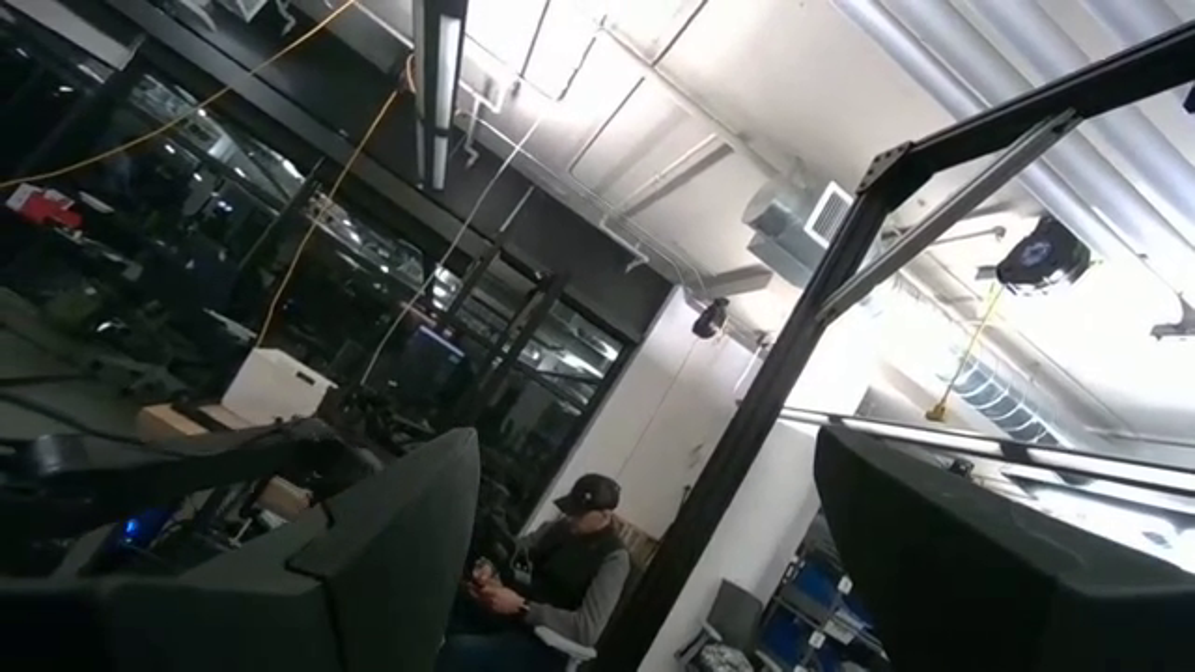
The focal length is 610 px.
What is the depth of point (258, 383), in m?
2.176
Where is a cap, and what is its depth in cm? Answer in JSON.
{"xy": [594, 493], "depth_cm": 255.2}
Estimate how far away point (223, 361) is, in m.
3.970
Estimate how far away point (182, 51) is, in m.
4.235
